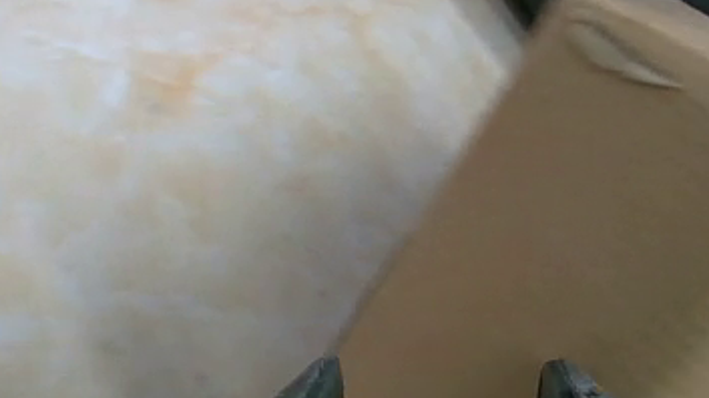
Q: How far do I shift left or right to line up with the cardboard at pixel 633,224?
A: 4.0 cm to the right or so.
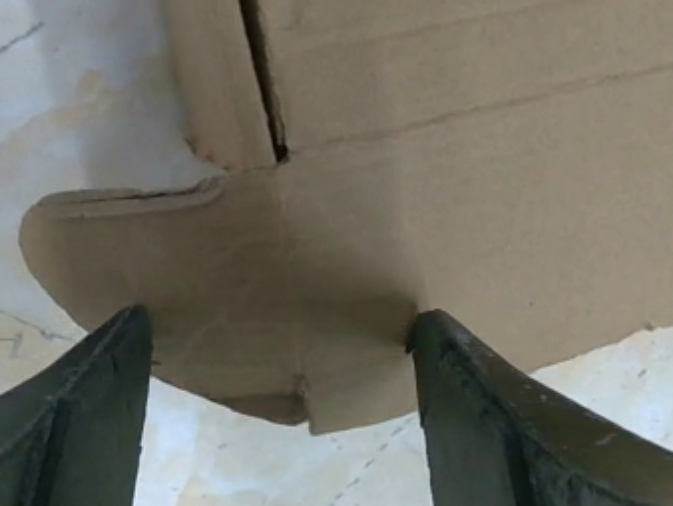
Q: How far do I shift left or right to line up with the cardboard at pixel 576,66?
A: 5.5 cm to the right or so.
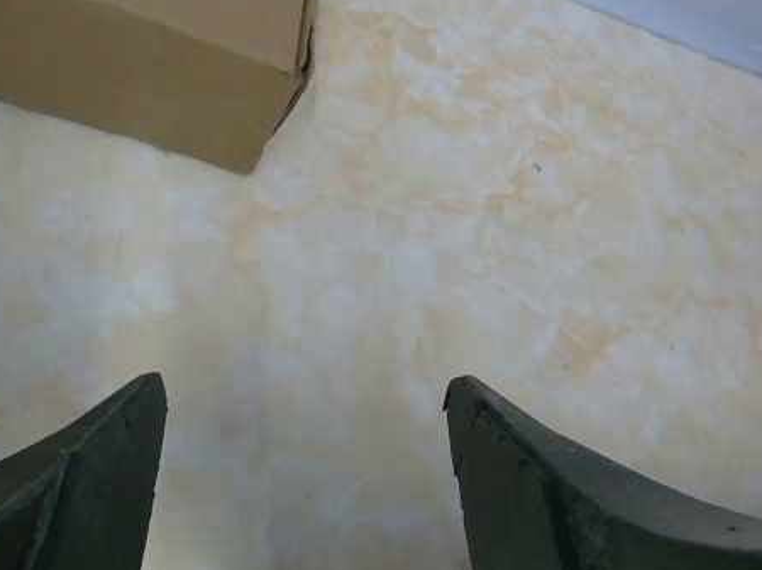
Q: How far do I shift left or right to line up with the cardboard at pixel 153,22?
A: 5.9 cm to the left or so.
